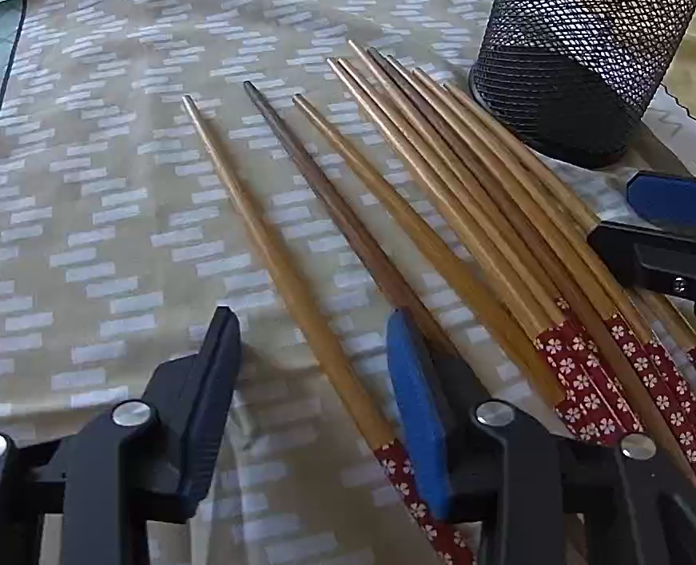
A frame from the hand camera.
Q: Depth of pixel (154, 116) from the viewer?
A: 173 millimetres
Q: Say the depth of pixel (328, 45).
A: 210 millimetres
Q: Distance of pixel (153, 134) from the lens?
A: 168 millimetres
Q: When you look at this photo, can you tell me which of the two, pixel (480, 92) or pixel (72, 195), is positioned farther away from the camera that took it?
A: pixel (480, 92)
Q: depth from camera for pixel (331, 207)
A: 159 millimetres
